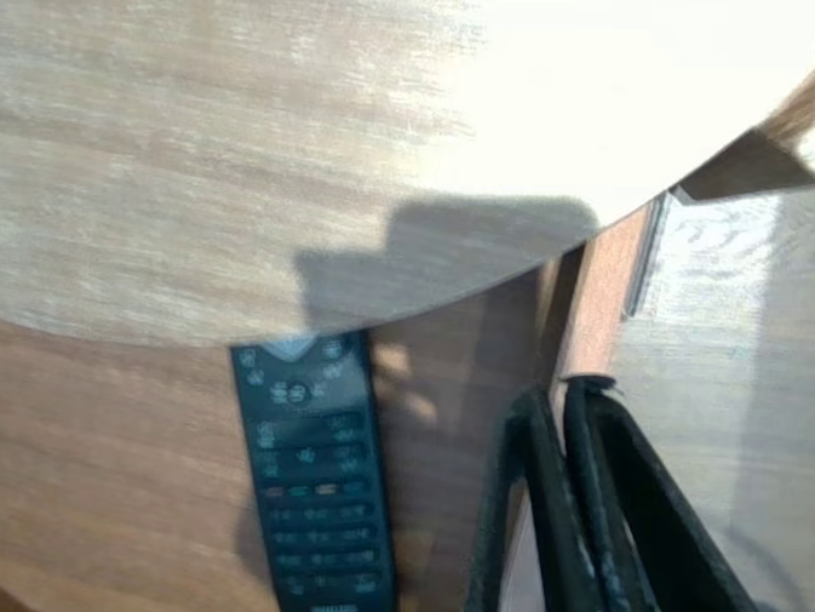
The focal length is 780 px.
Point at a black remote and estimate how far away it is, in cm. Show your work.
Location: (303, 375)
Edges: (255, 497), (382, 479)
Span in pixels = √((382 - 255)² + (497 - 479)²) = 128 px
True span ≈ 4.9 cm
Distance = focal length × true span / span in pixels = 780 × 4.9 / 128 = 29.9 cm
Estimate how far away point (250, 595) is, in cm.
31.6
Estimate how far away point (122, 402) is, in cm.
30.7
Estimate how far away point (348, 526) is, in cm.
29.2
